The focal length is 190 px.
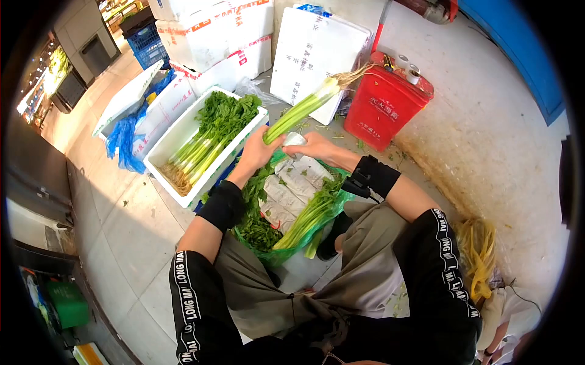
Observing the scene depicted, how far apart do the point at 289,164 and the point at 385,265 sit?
60.3 centimetres

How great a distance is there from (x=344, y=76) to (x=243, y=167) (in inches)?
12.93

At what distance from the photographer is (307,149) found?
41.5 centimetres

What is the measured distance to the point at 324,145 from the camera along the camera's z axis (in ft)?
1.314

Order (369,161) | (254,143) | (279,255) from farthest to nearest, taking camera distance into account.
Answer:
(279,255)
(254,143)
(369,161)

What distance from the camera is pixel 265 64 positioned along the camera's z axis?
1175 millimetres

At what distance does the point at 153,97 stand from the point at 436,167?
67.40 inches

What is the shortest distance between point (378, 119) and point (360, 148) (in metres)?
0.224

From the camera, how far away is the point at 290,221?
29.91 inches

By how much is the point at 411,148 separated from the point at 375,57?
24.26 inches

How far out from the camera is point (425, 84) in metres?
0.552

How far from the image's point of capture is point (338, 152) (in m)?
0.389

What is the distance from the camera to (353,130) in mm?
1000

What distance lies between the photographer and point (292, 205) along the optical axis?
2.608ft

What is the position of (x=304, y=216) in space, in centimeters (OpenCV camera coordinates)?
(5.7, 13.8, 74.8)

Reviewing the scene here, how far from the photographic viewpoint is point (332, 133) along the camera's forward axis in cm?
104.8

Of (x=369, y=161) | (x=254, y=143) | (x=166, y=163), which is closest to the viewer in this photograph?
(x=369, y=161)

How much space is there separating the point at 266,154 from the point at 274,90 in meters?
0.860

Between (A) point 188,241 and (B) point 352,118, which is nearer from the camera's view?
(A) point 188,241

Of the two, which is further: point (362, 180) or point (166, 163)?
point (166, 163)

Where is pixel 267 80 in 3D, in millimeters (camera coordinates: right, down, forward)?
(-169, -736, 1205)

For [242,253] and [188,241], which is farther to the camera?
[242,253]

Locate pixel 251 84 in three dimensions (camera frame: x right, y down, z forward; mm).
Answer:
(-247, -616, 1048)
